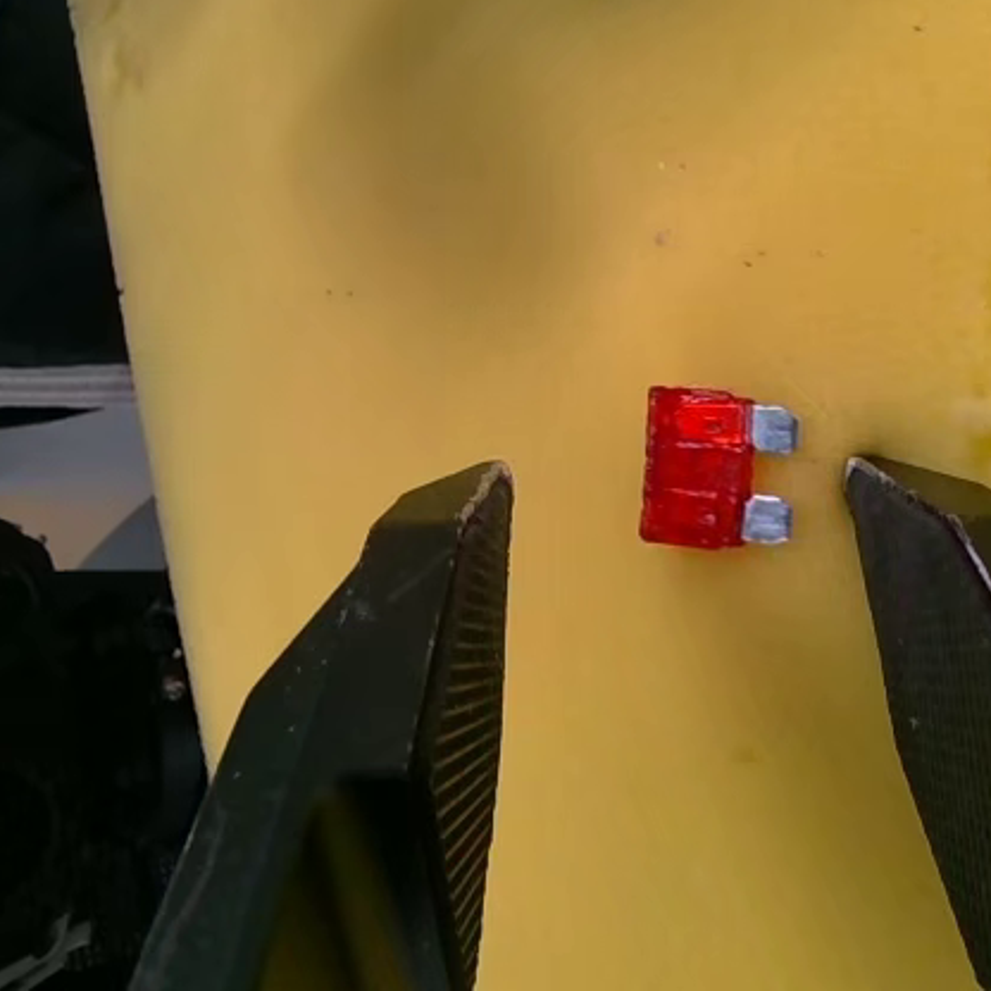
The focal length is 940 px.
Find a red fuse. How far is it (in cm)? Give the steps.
Pixel: (706, 437)
Edge pixels: (714, 549), (725, 395)
Size in pixels = √((725 - 714)² + (549 - 395)²) = 154 px
True size ≈ 1.7 cm
Distance = focal length × true size / size in pixels = 940 × 1.7 / 154 = 10.4 cm
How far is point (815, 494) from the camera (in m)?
0.104
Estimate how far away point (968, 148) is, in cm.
9.2
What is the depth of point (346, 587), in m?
0.072
